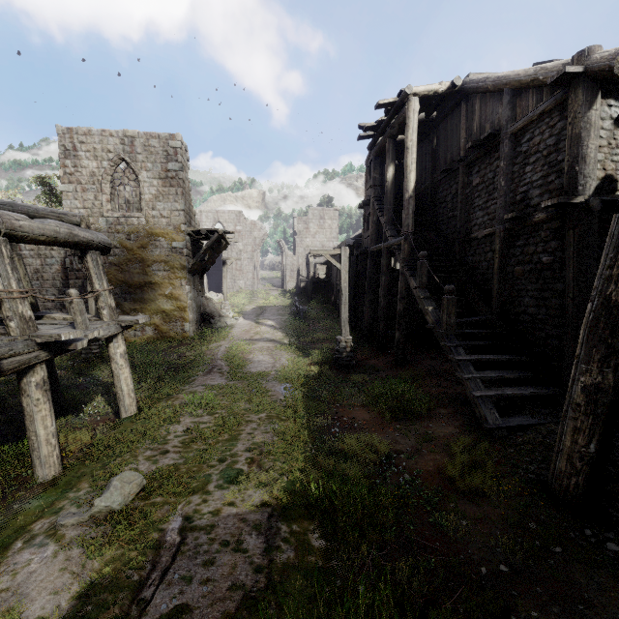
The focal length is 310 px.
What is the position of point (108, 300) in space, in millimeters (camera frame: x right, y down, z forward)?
(-5223, -239, 8055)

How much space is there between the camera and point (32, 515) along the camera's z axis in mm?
4766

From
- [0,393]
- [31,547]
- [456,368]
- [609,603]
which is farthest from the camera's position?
[0,393]

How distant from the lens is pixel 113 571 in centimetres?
378

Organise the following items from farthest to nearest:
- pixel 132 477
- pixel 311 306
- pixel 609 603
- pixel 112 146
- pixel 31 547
pixel 311 306 > pixel 112 146 > pixel 132 477 > pixel 31 547 > pixel 609 603

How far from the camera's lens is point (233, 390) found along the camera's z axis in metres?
9.76

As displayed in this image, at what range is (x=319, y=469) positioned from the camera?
585 cm

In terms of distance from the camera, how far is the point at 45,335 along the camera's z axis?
5.65 m

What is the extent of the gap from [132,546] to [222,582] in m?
1.45

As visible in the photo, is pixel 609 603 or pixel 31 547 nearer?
pixel 609 603

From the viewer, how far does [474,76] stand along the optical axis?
36.9 feet

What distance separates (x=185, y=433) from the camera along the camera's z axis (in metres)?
7.18

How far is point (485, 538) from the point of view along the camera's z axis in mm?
4316

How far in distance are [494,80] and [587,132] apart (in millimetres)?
4523

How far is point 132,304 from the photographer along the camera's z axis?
56.1ft

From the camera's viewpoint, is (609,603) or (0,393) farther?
(0,393)

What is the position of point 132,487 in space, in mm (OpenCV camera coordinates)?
(-2865, 2896, 5023)

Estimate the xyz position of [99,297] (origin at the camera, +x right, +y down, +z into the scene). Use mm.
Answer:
(-5403, -311, 7949)

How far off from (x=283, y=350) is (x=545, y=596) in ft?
39.2

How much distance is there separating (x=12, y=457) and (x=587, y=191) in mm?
13591

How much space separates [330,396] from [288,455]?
11.4ft

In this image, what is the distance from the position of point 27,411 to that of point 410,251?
1184cm

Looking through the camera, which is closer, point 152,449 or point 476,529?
point 476,529
